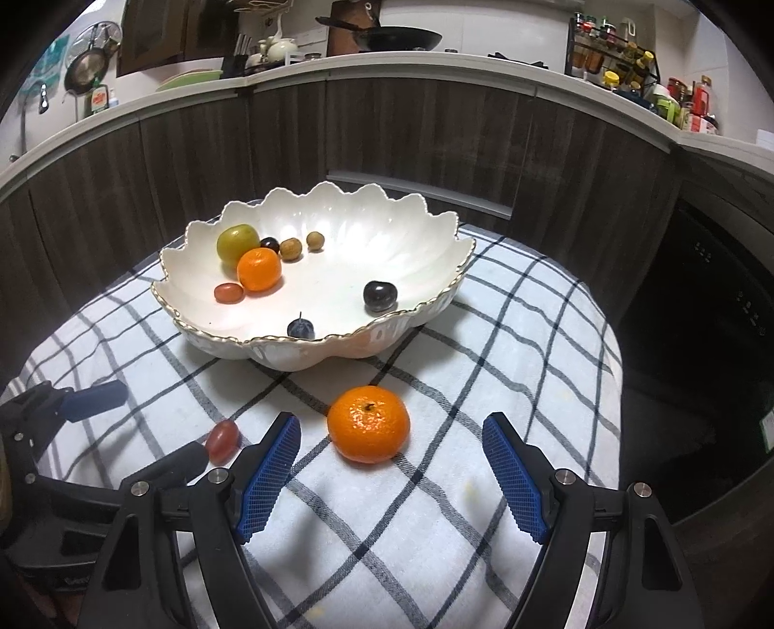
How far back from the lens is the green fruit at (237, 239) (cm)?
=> approx. 25.9 centimetres
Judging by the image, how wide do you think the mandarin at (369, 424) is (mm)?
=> approx. 44 millimetres
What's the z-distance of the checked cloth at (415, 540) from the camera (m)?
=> approx. 0.128 metres
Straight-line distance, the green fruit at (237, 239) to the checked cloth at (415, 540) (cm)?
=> approx. 29.2 centimetres
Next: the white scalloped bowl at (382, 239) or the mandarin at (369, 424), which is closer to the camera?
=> the mandarin
